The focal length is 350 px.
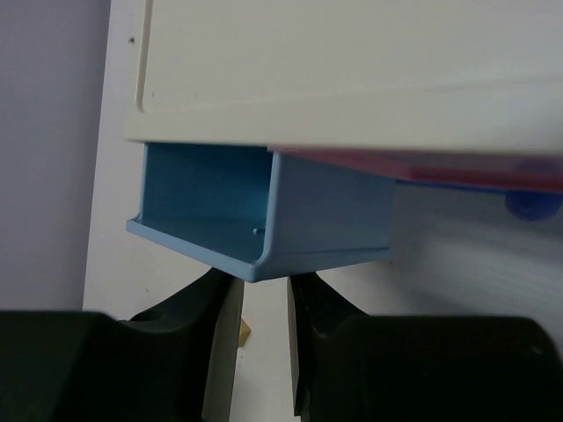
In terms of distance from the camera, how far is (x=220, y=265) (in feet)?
0.311

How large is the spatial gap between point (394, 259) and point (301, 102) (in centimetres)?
17.5

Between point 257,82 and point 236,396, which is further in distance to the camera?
point 236,396

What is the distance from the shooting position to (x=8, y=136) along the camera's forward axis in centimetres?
55.9

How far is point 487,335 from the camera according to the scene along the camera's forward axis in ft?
0.108

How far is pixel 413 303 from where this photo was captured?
0.213m

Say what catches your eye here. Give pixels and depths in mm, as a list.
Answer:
- purple-blue knob [528, 204]: 135 mm

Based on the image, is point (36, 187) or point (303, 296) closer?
point (303, 296)

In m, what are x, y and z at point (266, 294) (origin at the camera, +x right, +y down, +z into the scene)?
(-0.014, 0.069, 0.305)

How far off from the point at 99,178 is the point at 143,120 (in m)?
0.557

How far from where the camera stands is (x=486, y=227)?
18.7cm

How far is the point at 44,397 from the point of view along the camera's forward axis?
0.097 ft

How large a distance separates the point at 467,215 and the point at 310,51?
162 millimetres

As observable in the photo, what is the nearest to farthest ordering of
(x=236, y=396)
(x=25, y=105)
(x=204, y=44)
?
(x=204, y=44)
(x=236, y=396)
(x=25, y=105)

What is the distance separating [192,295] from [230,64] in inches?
2.41

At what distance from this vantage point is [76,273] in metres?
0.675

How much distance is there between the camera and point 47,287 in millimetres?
644

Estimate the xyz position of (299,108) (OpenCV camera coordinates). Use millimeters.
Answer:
(4, -22, 71)
